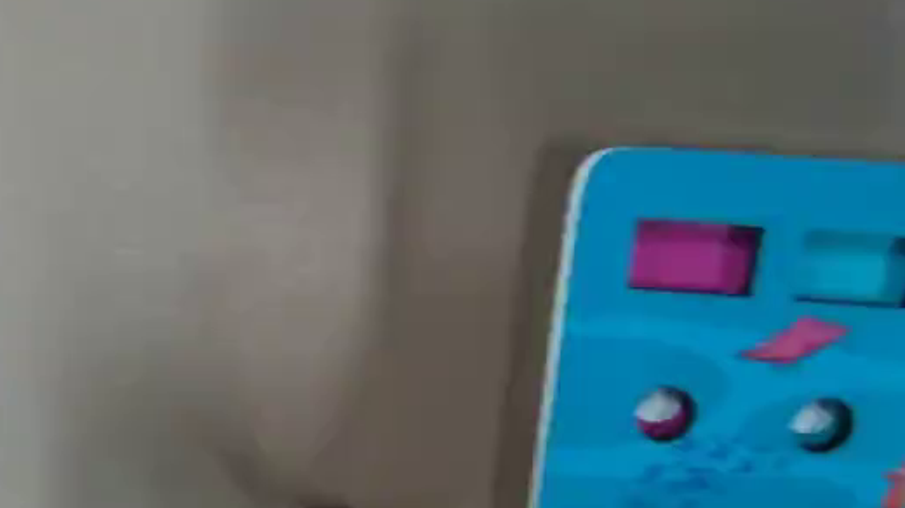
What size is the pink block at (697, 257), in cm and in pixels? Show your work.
Actual size ≈ 2.4 cm
Edges: (631, 253), (755, 261)
Size in the image = sqrt((755 - 631)^2 + (261 - 253)^2) = 124 px
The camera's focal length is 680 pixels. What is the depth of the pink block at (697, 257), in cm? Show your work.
Distance = focal length * actual size / size in the image = 680 * 2.4 / 124 = 13.2 cm
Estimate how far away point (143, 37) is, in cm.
13.1
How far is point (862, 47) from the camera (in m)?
0.126
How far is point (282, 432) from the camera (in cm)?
14.9
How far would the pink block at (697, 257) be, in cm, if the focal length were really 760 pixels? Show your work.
Distance = focal length * actual size / size in the image = 760 * 2.4 / 124 = 14.7 cm
